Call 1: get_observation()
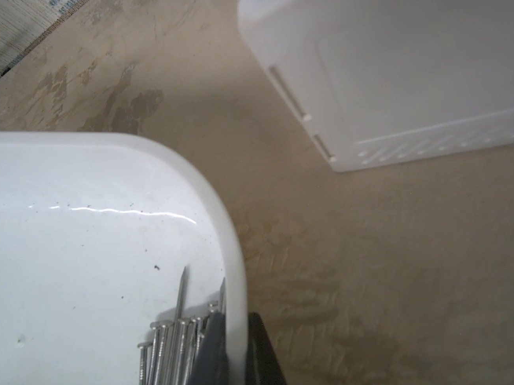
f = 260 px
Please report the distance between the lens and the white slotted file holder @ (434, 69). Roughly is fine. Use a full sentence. The estimated depth of the white slotted file holder @ (434, 69) from the camera is 6cm.
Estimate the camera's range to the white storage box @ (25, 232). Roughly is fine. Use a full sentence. The camera sees the white storage box @ (25, 232) at a depth of 15cm.
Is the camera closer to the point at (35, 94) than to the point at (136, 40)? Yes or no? no
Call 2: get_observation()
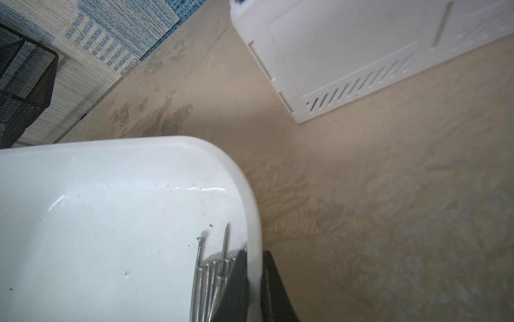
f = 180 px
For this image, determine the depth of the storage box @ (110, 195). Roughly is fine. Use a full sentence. Relative to the camera, the storage box @ (110, 195) sits at a depth of 18cm.
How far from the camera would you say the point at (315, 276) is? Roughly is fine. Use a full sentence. The distance from the camera to the point at (315, 276) is 11cm.
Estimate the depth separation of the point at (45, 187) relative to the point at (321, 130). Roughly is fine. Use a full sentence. Behind the point at (321, 130), at a greater camera distance, sits the point at (45, 187), by 5cm.
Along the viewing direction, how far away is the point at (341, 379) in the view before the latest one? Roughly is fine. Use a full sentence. Along the camera's viewing axis, the point at (341, 379) in the view before the latest one is 11cm out.
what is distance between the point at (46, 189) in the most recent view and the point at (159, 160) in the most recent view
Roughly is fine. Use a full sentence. The real-world distance between the point at (46, 189) in the most recent view and the point at (159, 160) in the most recent view is approximately 15cm.
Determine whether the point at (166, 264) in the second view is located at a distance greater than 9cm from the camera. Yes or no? yes
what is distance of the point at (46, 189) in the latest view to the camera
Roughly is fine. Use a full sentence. The depth of the point at (46, 189) in the latest view is 18cm.
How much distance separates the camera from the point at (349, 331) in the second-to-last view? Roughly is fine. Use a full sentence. The z-distance from the camera to the point at (349, 331) in the second-to-last view is 11cm.
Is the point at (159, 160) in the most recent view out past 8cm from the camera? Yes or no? yes
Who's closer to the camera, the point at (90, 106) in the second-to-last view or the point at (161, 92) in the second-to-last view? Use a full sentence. When the point at (90, 106) in the second-to-last view and the point at (161, 92) in the second-to-last view are compared by distance to the camera, the closer is the point at (161, 92) in the second-to-last view.
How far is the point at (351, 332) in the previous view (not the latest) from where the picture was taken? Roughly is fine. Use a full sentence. Along the camera's viewing axis, the point at (351, 332) in the previous view (not the latest) is 11cm out.
